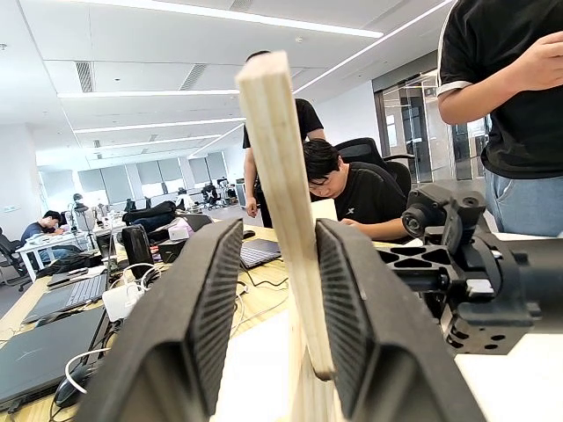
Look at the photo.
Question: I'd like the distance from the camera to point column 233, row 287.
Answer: Roughly 8.1 cm.

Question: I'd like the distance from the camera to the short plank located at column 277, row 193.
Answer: Roughly 8.6 cm.

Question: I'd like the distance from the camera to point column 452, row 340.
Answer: Roughly 13.4 cm.

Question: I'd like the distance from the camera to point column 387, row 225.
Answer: Roughly 97.5 cm.

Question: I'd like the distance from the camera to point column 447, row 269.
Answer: Roughly 13.6 cm.

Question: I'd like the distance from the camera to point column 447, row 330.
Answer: Roughly 13.6 cm.

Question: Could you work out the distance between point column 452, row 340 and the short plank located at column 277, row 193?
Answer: Roughly 12.1 cm.

